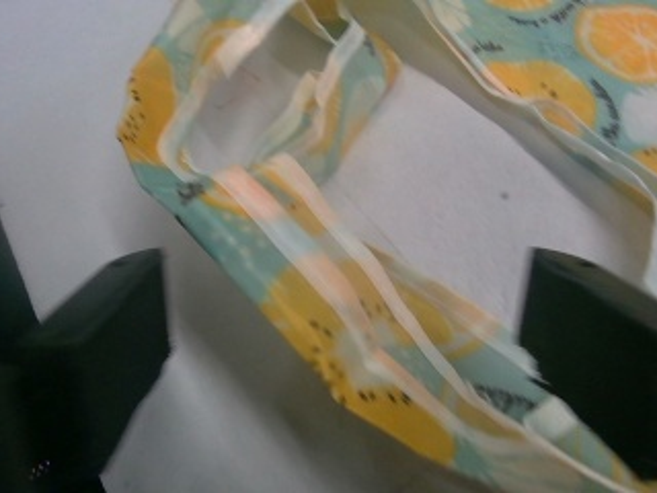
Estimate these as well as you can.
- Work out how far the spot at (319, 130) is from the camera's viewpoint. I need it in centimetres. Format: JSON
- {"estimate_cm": 14.1}
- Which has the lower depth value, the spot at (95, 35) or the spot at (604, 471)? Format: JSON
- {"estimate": "spot at (604, 471)"}
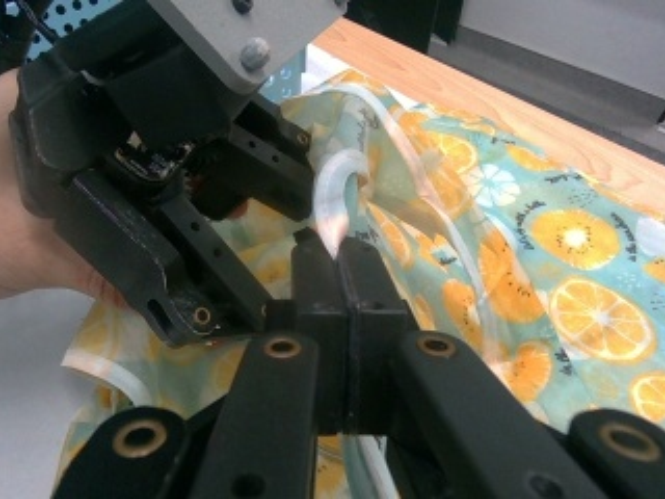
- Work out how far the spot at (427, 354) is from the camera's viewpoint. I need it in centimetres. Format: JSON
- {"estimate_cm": 7.2}
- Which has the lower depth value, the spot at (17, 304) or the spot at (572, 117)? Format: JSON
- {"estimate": "spot at (17, 304)"}
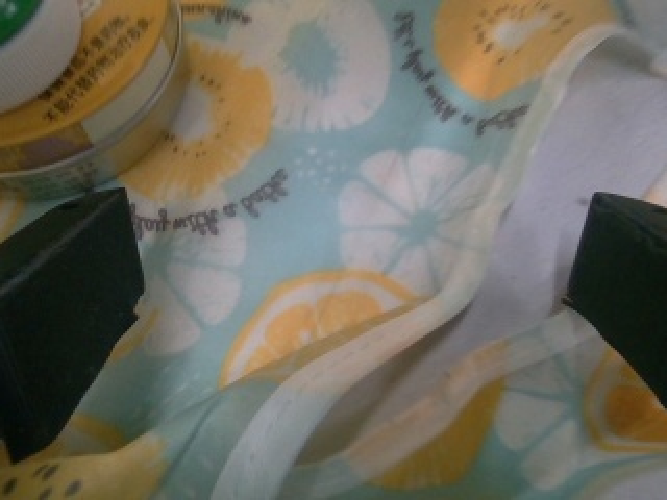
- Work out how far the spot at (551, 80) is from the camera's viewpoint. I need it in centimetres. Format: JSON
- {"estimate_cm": 11.2}
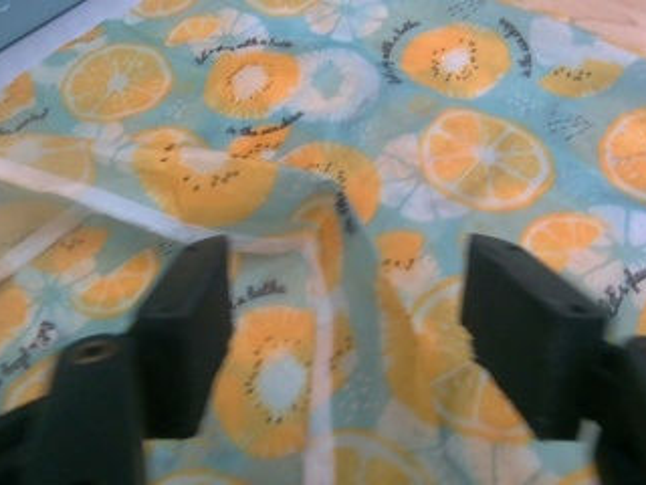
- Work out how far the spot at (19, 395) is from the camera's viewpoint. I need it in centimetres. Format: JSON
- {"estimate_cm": 13.9}
